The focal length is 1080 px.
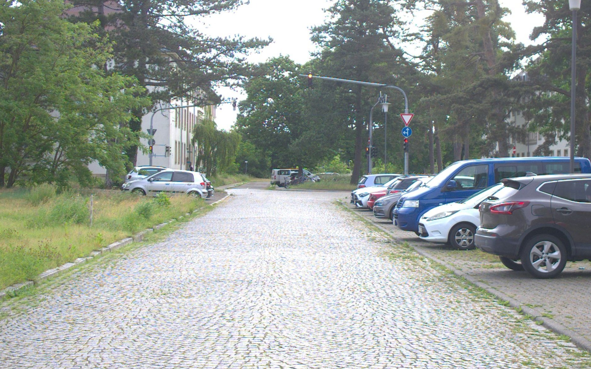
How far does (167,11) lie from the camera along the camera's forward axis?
2511 inches

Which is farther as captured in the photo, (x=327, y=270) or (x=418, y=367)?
(x=327, y=270)

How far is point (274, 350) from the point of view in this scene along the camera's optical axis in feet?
30.1

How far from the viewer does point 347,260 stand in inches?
739

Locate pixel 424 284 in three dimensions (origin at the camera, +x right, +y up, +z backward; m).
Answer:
(1.81, -1.39, -15.16)

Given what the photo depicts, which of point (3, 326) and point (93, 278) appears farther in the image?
point (93, 278)

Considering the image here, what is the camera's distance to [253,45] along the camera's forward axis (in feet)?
228

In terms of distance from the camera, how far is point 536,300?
13709 millimetres

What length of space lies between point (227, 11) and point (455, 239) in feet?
164

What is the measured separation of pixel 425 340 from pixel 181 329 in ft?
7.68

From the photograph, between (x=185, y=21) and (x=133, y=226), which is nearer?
(x=133, y=226)

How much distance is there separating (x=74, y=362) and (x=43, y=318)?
2885mm

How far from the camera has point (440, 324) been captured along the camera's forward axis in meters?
11.1

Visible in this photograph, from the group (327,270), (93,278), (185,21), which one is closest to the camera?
(93,278)

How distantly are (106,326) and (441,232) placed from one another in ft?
43.2

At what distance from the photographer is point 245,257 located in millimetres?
18825

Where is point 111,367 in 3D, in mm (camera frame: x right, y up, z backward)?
(-1425, -1408, -8397)

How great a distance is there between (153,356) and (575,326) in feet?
15.7

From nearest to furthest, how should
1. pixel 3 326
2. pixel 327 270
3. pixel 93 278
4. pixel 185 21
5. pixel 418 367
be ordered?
pixel 418 367 < pixel 3 326 < pixel 93 278 < pixel 327 270 < pixel 185 21

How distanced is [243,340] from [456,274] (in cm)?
845

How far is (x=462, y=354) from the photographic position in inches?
368

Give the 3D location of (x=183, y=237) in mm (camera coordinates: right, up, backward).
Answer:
(-2627, -1235, -25414)

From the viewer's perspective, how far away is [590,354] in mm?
9888
